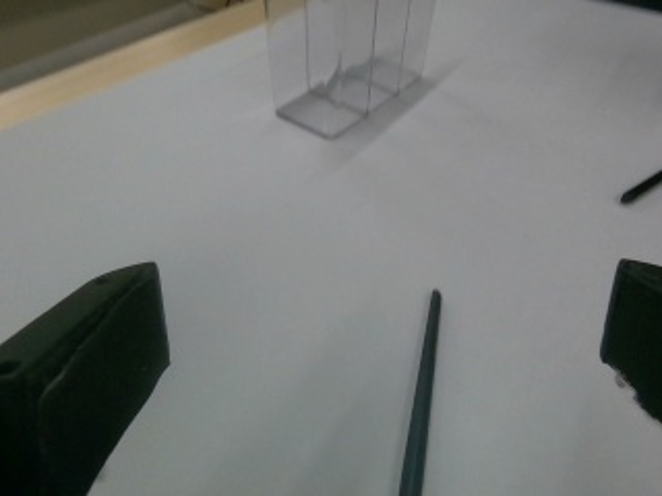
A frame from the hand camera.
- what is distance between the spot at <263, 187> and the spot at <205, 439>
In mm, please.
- 155 millimeters
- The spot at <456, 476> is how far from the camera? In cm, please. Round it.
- 17 centimeters
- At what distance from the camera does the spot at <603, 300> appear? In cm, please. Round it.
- 23 centimeters
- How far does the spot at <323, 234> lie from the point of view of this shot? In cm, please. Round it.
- 26 centimeters
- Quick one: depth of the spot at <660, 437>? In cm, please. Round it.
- 18 centimeters
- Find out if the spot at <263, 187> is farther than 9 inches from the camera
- Yep
